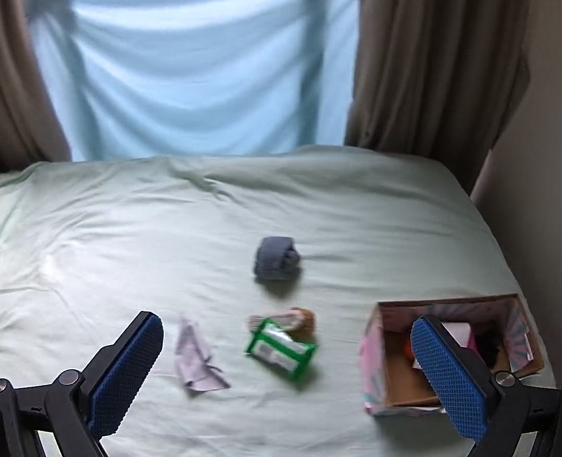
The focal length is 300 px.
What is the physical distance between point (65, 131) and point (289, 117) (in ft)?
3.17

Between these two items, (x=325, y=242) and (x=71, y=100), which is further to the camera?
(x=71, y=100)

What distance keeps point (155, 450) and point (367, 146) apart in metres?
0.95

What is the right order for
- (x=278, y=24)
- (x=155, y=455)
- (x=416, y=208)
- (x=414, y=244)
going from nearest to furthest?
1. (x=155, y=455)
2. (x=414, y=244)
3. (x=416, y=208)
4. (x=278, y=24)

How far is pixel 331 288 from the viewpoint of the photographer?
57.4 cm

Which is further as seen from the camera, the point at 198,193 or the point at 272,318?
the point at 198,193

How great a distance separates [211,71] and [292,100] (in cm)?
30.8

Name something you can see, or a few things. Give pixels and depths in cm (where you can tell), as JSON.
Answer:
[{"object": "open cardboard box", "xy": [389, 360]}, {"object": "rolled grey-blue sock", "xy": [276, 259], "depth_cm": 55.3}, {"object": "light blue cloth", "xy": [192, 71], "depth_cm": 90.0}, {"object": "green packet", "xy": [282, 352], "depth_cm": 45.0}, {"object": "crumpled lilac cloth", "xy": [197, 356], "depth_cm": 46.8}, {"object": "pale green bed sheet", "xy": [96, 235], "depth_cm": 65.4}]

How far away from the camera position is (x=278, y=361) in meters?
0.45

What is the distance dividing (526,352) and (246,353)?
517mm

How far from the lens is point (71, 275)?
1.849 ft

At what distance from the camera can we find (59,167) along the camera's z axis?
846mm

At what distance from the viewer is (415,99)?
79.1 cm

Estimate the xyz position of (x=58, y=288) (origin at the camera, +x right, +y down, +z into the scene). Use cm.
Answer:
(-51.7, 13.6, 53.6)

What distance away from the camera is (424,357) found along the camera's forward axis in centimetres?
9.5

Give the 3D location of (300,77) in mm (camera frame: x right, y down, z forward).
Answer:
(65, -526, 940)

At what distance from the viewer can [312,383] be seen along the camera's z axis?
441 mm

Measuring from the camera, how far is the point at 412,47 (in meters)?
0.64
